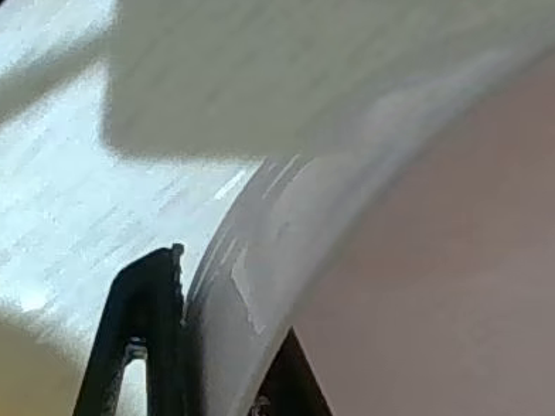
The distance between the lens and pixel [98, 204] is 250 millimeters.
Pixel [283, 9] sits 262 millimeters from the camera.
In camera coordinates, pixel [7, 116] has a depth of 240 millimeters.
distance from pixel [300, 118] to pixel [217, 88] is roughly 25 millimeters
The direct distance between pixel [7, 116] and pixel [242, 14] works out to 69 millimeters.
